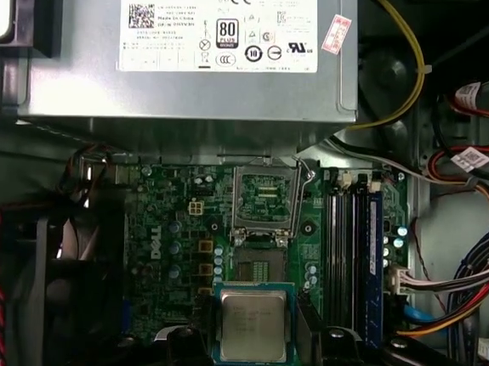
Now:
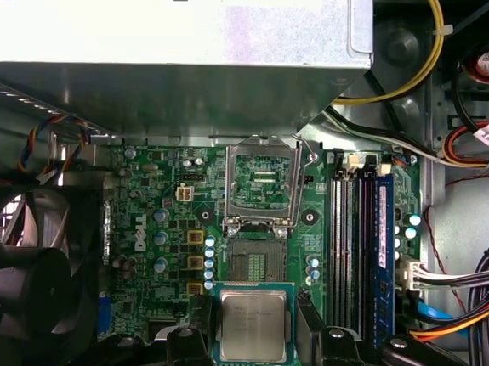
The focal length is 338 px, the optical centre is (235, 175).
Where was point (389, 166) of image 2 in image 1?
[378, 183]
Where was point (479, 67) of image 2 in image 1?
[456, 98]
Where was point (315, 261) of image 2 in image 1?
[313, 267]
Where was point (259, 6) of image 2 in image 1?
[267, 72]
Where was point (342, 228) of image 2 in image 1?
[337, 238]
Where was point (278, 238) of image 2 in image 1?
[280, 247]
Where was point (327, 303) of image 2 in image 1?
[324, 306]
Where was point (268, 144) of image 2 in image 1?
[271, 165]
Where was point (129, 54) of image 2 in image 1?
[163, 111]
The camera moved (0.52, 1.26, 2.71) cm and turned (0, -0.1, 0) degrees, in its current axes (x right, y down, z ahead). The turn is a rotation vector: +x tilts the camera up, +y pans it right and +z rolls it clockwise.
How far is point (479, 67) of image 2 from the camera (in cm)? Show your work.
Same point in image 1: (456, 98)
Lens distortion: small
Corrected for the turn = (456, 98) rotated by (0, 0.1, 0) degrees = (457, 98)
Shift in y = 98 − 67 = 31 px
Pixels from centre = 98 − 175 = -77 px
Depth = (focal length × move down − pixels from centre × move ahead) / shift = (338 × 1.26 − (-77) × 2.71) / 31 = (425.88 − (-208.67)) / 31 = 634.55 / 31 = 20.5 cm
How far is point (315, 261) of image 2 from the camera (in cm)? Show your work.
Same point in image 1: (313, 267)
Lens distortion: small
Corrected for the turn = (313, 267) rotated by (0, 0.1, 0) degrees = (314, 267)
Shift in y = 267 − 261 = 6 px, too small to triangulate
Depth ≈ 23.7 cm
